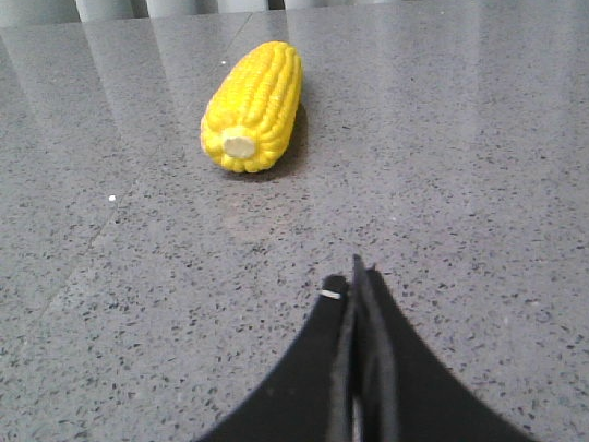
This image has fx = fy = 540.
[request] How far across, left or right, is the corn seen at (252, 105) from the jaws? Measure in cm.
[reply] The lateral move that lines the hand up with the corn seen at (252, 105) is 5.5 cm to the left.
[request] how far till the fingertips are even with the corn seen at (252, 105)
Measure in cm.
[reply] The axial distance from the jaws to the corn seen at (252, 105) is 18.9 cm.
